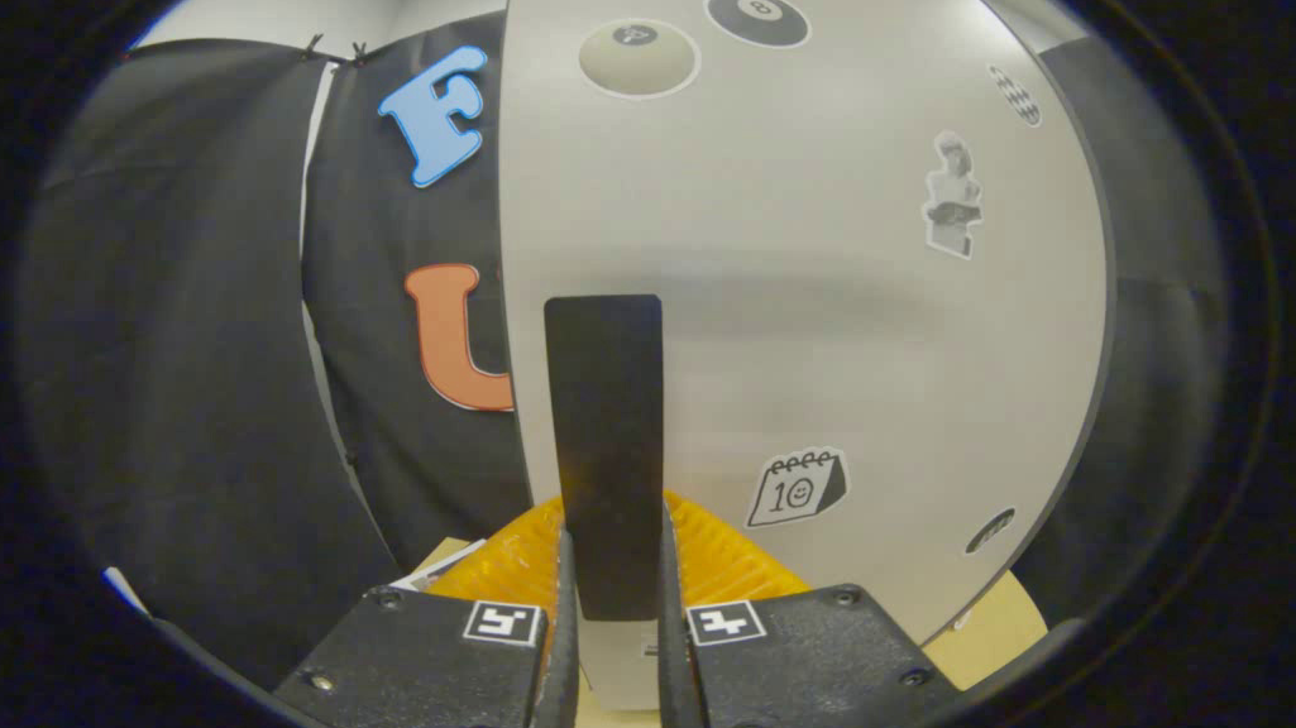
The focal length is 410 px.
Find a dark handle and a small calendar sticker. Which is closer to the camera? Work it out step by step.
Dark handle: pixel (603, 445), depth ≈ 12.0 cm
Small calendar sticker: pixel (795, 488), depth ≈ 16.1 cm
Depths: 12.0 < 16.1
Closer: dark handle
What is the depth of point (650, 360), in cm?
11.8
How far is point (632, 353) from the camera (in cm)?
11.7
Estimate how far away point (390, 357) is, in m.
0.693
